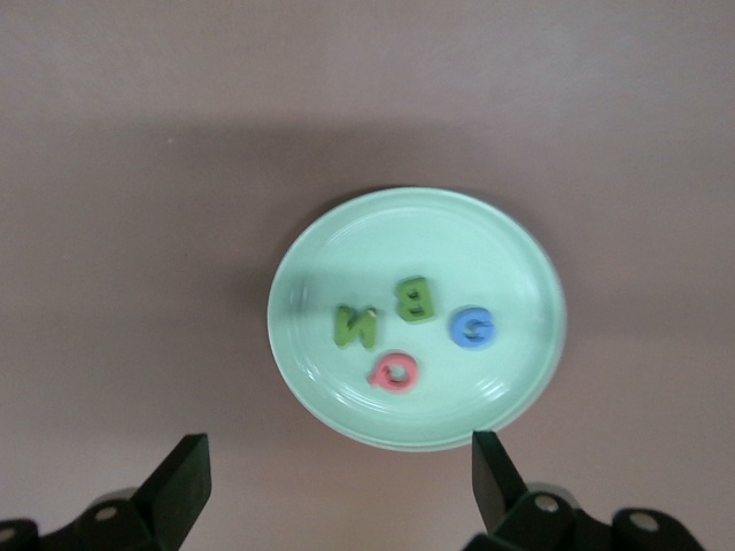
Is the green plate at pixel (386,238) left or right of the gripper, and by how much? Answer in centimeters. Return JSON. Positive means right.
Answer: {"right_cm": 2.3}
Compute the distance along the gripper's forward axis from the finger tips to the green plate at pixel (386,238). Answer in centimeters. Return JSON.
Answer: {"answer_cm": 14.5}
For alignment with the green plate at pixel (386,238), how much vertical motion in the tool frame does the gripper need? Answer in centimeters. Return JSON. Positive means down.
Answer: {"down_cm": -7.0}
